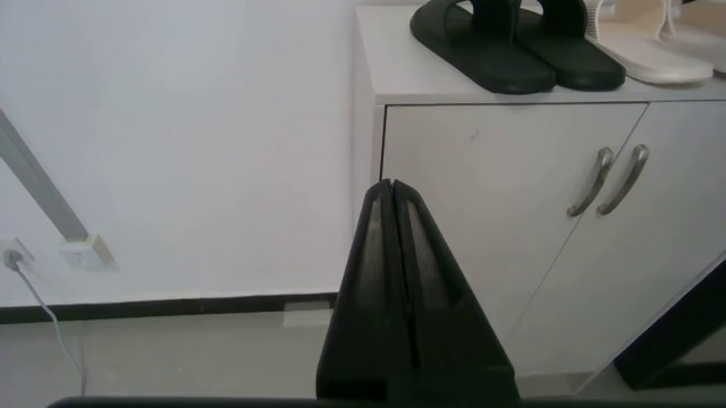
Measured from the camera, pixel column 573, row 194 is 0.376 m away.
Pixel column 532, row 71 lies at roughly 0.286 m from the camera.
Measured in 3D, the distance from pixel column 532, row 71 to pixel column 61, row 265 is 0.920 m.
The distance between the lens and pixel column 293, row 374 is 0.827 m.
